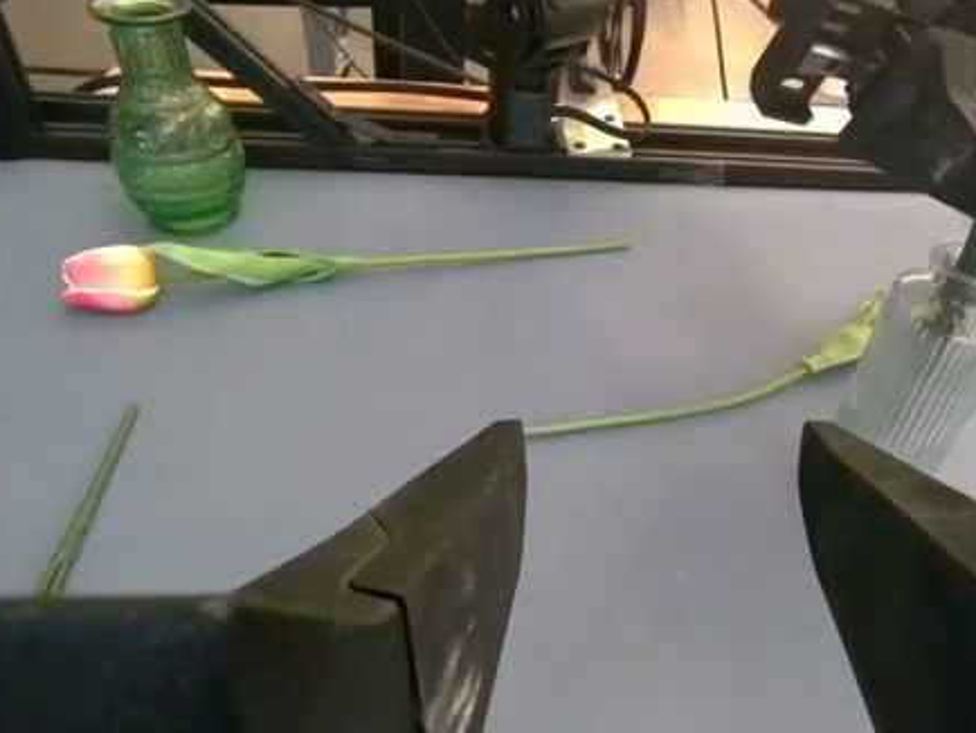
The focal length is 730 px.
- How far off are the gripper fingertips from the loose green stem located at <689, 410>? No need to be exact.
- 281 mm
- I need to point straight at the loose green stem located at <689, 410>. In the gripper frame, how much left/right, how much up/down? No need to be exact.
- right 38 mm; down 119 mm
